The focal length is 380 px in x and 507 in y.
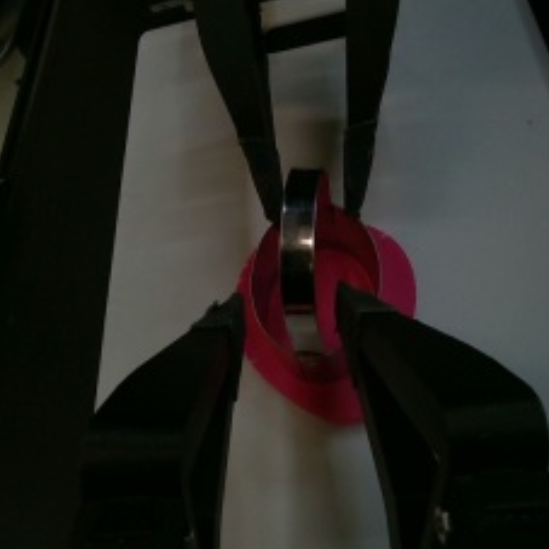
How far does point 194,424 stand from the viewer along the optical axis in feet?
0.256

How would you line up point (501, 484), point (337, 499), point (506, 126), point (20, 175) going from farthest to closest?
point (20, 175)
point (506, 126)
point (337, 499)
point (501, 484)

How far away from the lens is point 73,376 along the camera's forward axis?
0.706ft

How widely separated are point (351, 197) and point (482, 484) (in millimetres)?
128

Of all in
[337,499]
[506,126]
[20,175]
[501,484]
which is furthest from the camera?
[20,175]

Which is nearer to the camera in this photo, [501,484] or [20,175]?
[501,484]

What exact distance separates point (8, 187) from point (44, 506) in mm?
182

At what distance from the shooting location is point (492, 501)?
2.70 inches

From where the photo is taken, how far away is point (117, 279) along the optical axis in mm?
233

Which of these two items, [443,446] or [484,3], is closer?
[443,446]

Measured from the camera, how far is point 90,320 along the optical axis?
226mm

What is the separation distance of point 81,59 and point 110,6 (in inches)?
2.02

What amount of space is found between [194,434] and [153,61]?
27.8cm

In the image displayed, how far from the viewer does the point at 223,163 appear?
249mm

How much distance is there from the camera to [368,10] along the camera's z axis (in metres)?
0.154

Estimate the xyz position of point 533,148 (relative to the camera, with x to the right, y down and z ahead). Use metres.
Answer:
(0.146, -0.053, 0.213)

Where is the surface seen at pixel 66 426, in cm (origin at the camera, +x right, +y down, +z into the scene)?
(-11.4, 6.3, 20.6)

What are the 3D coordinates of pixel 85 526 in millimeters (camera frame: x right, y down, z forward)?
(-34, 34, 68)

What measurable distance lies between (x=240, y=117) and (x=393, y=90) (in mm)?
121

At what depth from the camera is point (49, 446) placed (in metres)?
0.204

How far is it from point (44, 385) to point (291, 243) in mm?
167

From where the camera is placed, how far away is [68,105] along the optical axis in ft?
0.978
